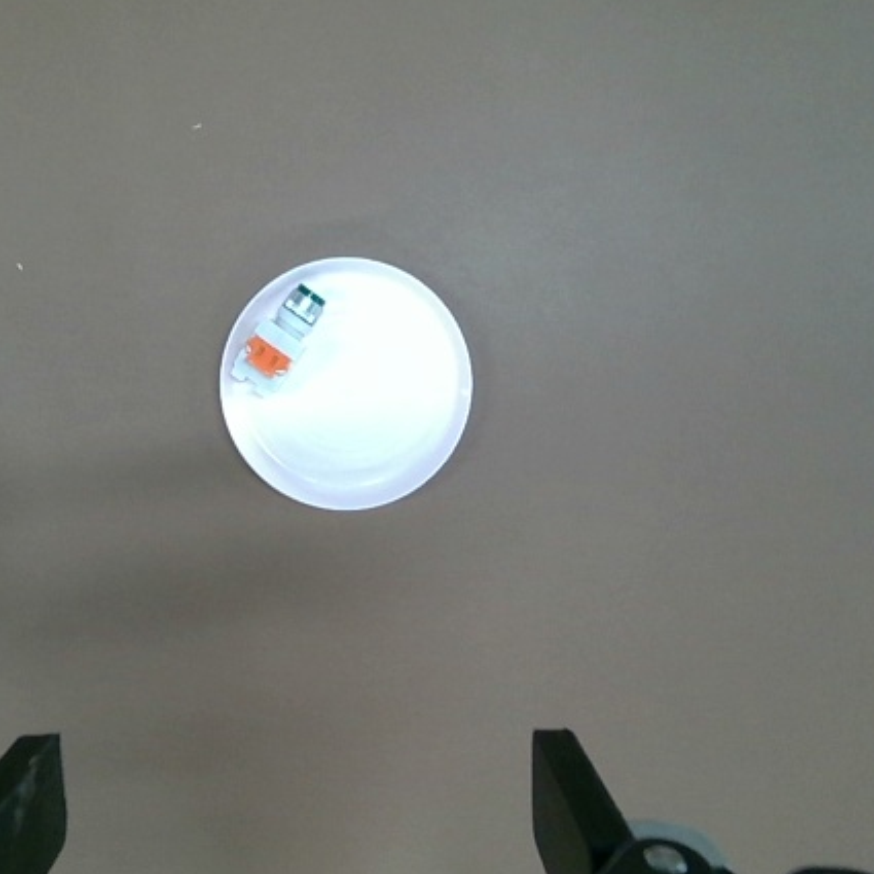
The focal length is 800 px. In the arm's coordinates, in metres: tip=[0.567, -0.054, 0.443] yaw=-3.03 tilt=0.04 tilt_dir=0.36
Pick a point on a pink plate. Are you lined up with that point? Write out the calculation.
Pink plate: at (375, 402)
Going straight down, the gripper lands at: (351, 463)
Error right in the picture ~ 0.018 m
Error up in the picture ~ 0.046 m
Picture right, in the arm's axes = (cos(yaw), sin(yaw)) = (cos(-3.03), sin(-3.03)) = (-0.994, -0.111)
Picture up, in the arm's axes = (-sin(yaw), cos(yaw)) = (0.111, -0.994)
Move = error right * picture right + error up * picture up = 0.018 * (-0.994, -0.111) + 0.046 * (0.111, -0.994) = (-0.013, -0.048) m
Goal = tip + move = (0.567, -0.054) + (-0.013, -0.048) = (0.554, -0.102) m
Length of the move = sqrt((-0.013)**2 + (-0.048)**2) = 0.050 m
Lined up (within 0.02 m)? 0.050 >= 0.02, so no
